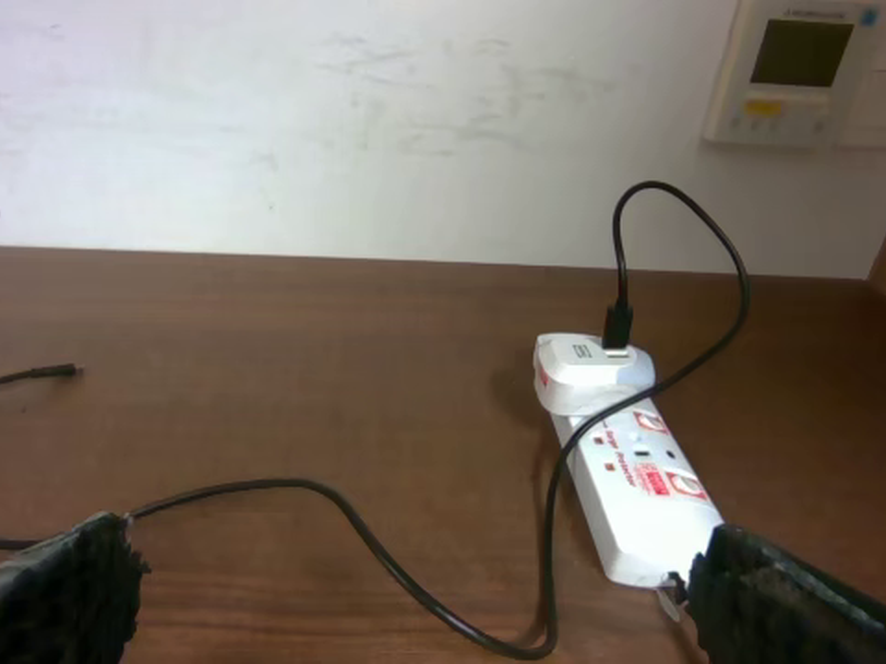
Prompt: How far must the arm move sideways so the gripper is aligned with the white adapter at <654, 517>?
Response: Right: 116 millimeters.

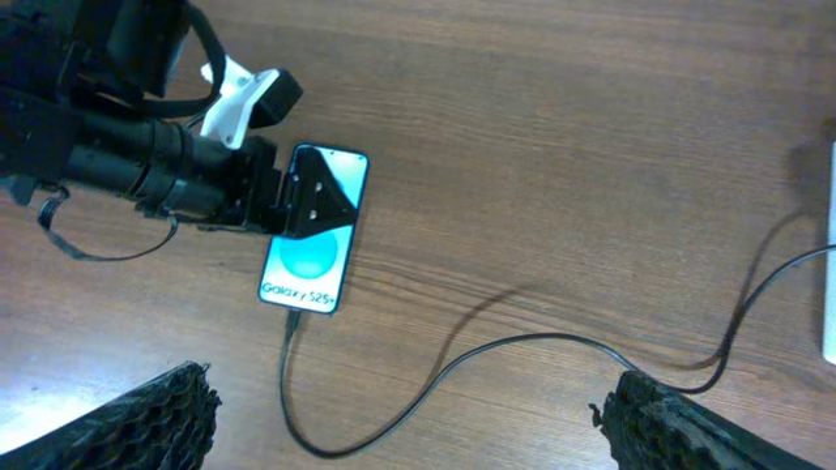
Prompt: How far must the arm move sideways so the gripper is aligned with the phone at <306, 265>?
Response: Left: 104 millimeters.

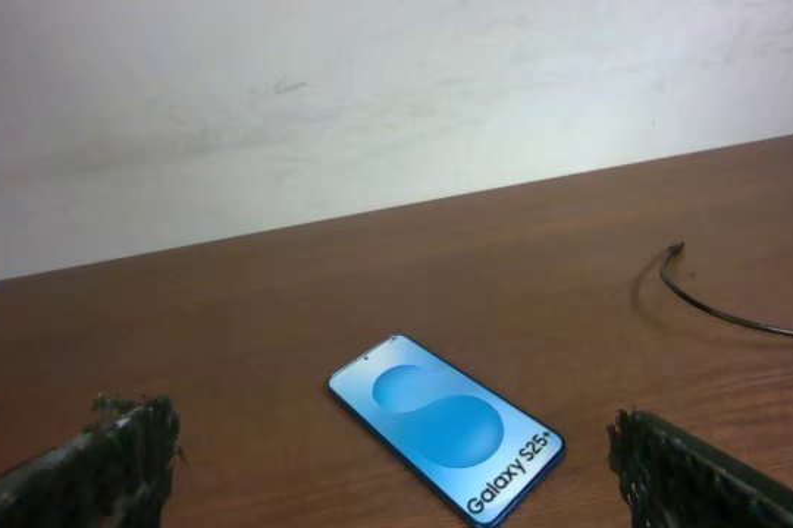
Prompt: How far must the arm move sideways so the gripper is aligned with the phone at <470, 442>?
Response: Right: 40 millimeters.

